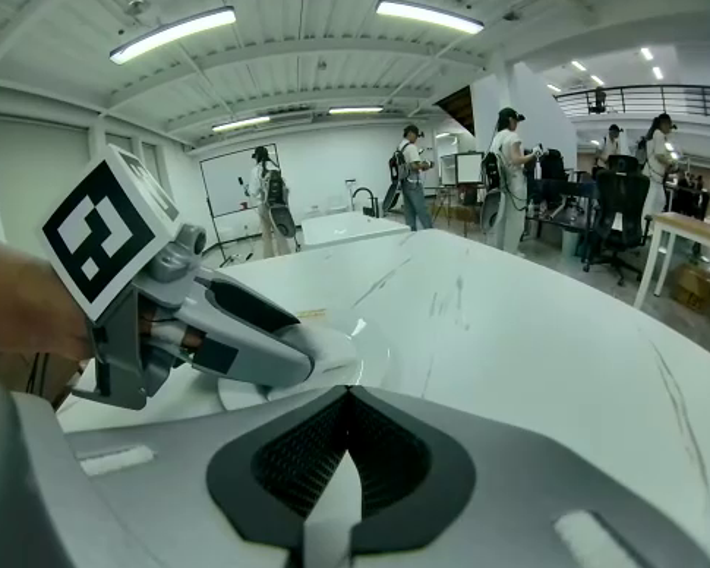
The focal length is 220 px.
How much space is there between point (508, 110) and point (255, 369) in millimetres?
2848

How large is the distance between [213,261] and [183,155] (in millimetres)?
2839

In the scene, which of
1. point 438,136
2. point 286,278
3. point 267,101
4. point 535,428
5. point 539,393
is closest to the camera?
point 535,428

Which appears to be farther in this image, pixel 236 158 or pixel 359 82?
pixel 359 82

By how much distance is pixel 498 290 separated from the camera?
0.264 meters

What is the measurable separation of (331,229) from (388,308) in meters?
1.630

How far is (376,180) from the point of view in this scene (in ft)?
16.417

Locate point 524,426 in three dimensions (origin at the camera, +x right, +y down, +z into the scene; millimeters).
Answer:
(112, 94, 110)

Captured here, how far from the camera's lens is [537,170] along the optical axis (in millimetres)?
2158

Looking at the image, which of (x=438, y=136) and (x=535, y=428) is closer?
(x=535, y=428)

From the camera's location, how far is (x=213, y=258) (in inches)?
160.45

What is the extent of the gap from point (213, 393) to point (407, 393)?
6.56 inches

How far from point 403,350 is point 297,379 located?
10.0 cm

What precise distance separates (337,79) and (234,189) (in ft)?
8.814

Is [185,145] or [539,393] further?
[185,145]

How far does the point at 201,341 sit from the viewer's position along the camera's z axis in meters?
0.108

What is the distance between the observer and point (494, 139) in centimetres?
181.1

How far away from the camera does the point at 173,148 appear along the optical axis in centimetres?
356.1

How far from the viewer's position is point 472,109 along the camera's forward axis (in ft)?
12.237

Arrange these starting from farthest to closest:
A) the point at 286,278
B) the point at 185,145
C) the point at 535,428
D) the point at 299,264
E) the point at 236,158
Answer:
the point at 185,145, the point at 236,158, the point at 299,264, the point at 286,278, the point at 535,428

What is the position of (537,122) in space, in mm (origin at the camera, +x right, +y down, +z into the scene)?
(2655, -2332, 2205)

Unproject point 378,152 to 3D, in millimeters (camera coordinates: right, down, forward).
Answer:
(564, -3143, 4828)

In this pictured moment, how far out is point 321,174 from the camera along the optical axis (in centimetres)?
473.5
